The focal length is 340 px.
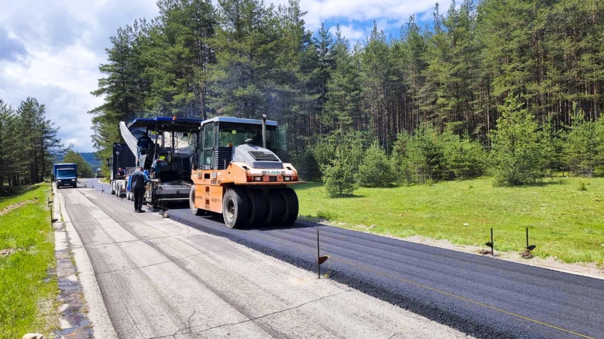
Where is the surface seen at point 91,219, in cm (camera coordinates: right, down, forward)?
(-694, 165, 1118)

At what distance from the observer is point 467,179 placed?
2581 centimetres

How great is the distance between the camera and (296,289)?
14.9 feet

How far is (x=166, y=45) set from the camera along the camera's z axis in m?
34.4

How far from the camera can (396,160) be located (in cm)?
2838

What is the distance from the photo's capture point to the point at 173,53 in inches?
1294

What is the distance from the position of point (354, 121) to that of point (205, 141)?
112ft

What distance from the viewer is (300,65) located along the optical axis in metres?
39.2

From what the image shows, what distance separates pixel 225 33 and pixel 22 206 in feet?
60.9

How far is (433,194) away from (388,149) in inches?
904

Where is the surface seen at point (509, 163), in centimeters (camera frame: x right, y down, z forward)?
(1177, -32, 1919)

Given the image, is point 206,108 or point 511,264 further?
point 206,108

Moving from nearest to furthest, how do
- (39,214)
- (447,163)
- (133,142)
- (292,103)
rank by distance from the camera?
(39,214) → (133,142) → (447,163) → (292,103)

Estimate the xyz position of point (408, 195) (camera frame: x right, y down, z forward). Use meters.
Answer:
(6.38, 1.55, 20.31)

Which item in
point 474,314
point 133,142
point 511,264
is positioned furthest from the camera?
point 133,142

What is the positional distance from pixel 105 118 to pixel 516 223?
145 ft

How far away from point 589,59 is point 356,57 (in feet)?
92.9

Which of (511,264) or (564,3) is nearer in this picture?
(511,264)

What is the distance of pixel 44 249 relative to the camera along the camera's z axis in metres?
6.82

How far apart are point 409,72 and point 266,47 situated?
72.2 ft

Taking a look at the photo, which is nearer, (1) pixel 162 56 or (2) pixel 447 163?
(2) pixel 447 163

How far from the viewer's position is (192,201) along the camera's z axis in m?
11.7

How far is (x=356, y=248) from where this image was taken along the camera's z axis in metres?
6.45
